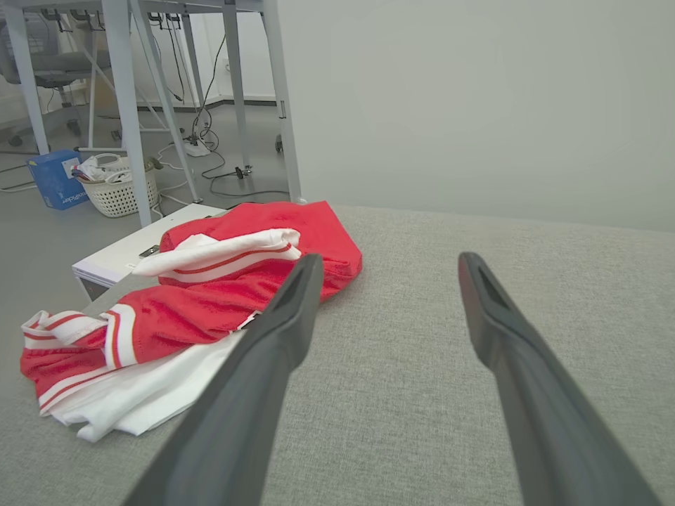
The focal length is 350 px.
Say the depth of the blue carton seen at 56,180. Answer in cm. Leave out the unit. 137.4
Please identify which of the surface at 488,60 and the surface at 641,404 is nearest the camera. surface at 641,404
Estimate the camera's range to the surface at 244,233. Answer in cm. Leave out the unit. 34.3
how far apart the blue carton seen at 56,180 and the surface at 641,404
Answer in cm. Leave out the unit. 176.1
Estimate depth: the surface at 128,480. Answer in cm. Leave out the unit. 21.0
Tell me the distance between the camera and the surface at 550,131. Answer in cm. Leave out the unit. 54.2
